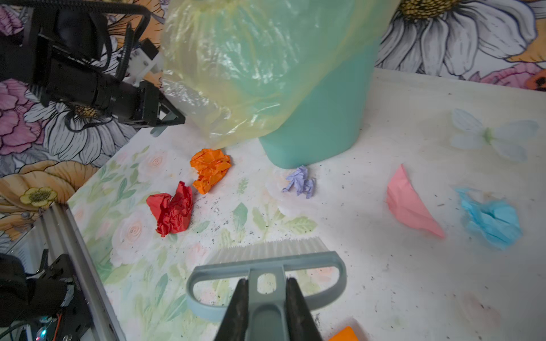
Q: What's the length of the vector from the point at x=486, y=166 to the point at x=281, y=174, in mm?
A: The distance is about 315 millimetres.
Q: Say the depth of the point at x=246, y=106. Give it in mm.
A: Depth: 183 millimetres.
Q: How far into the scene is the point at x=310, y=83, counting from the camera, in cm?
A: The depth is 17.4 centimetres.
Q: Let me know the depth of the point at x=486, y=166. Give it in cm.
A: 28.4 centimetres.
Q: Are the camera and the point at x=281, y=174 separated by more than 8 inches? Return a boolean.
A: true
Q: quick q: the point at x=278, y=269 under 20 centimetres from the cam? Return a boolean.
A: true
